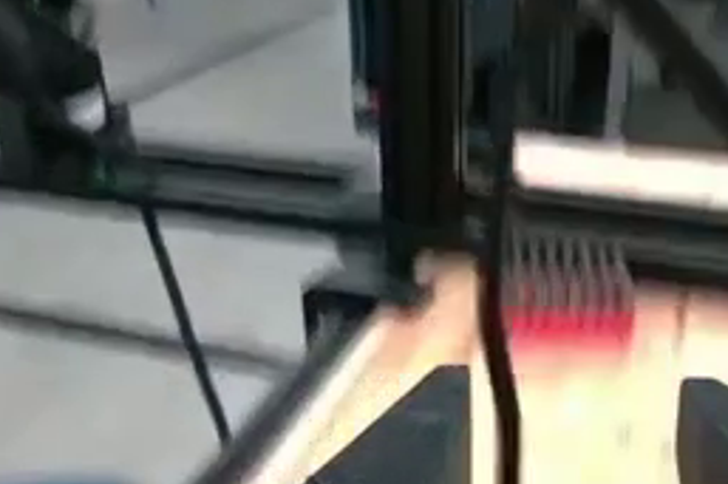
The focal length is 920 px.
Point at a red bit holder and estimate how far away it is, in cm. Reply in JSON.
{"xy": [567, 290], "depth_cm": 42.4}
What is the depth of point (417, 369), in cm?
39.2
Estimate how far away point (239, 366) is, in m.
1.664
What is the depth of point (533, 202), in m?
0.506
